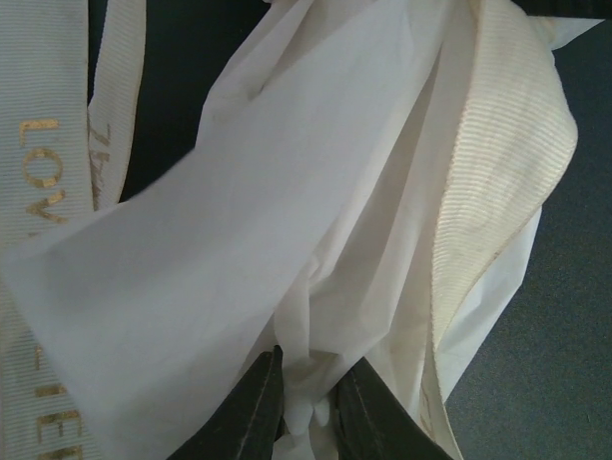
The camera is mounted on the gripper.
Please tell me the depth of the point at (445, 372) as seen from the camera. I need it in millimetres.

111 millimetres

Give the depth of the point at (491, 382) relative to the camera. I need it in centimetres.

12.1 centimetres

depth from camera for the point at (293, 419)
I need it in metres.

0.082 metres

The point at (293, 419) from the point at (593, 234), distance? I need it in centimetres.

12.3 centimetres

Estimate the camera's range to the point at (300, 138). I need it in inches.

3.6 inches

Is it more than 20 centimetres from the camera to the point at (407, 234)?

no

